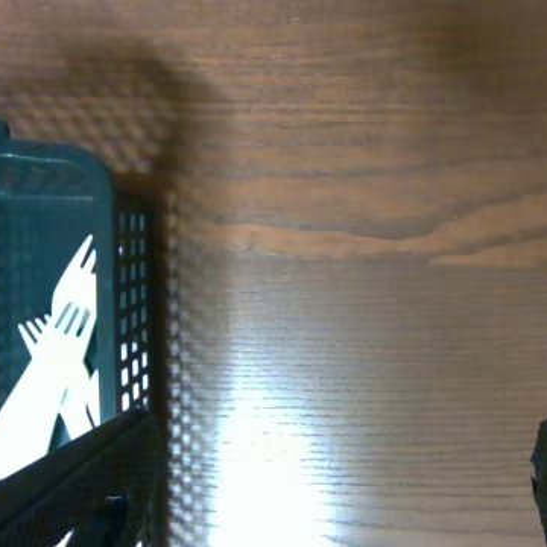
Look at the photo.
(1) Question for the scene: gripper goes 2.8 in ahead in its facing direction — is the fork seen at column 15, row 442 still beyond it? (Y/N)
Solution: Y.
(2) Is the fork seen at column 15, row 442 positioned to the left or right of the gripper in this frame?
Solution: With the gripper as reference, the fork seen at column 15, row 442 sits to the left.
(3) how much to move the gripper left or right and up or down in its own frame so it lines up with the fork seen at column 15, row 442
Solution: To line the gripper up with the fork seen at column 15, row 442 in its own frame, it should move 7.3 in left and 5.2 in down.
